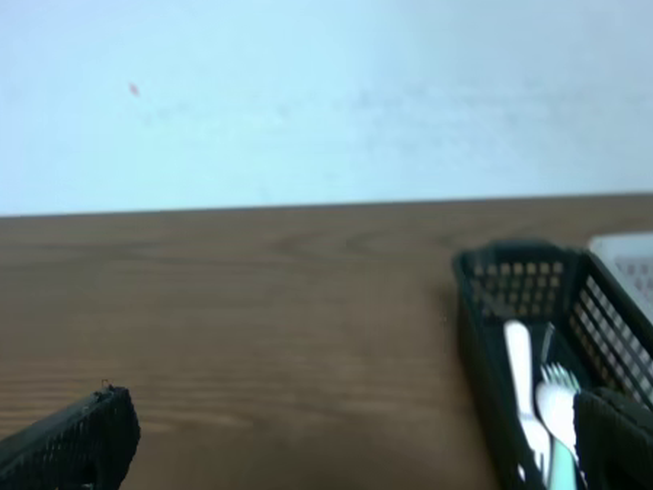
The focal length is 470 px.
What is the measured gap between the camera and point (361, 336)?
1.471 ft

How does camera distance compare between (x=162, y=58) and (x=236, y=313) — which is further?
(x=162, y=58)

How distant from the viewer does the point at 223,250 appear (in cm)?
57.6

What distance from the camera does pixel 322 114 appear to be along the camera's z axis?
58.2cm

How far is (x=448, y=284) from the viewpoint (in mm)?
508

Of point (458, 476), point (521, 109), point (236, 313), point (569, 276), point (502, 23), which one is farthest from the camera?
point (521, 109)

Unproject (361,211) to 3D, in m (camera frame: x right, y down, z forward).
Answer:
(0.048, -0.045, 0.641)

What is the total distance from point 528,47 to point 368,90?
0.192 meters

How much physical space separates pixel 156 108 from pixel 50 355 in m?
0.303

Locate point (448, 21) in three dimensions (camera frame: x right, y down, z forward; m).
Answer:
(0.136, -0.249, 0.518)

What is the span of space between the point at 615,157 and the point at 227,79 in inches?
20.61

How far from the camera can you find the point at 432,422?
368 millimetres

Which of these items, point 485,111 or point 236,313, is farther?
point 485,111

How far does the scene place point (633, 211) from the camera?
2.037ft

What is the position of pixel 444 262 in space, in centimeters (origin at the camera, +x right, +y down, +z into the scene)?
(13.7, 2.0, 54.1)

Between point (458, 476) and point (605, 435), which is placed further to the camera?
point (458, 476)

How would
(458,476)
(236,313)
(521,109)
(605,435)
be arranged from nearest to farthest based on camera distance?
(605,435)
(458,476)
(236,313)
(521,109)

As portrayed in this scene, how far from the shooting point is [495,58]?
0.543m

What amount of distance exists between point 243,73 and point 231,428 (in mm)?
389

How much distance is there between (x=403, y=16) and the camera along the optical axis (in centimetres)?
51.6

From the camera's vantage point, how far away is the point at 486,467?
0.335 metres

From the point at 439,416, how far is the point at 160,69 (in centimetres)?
47.7

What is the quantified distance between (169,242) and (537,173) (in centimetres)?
49.7
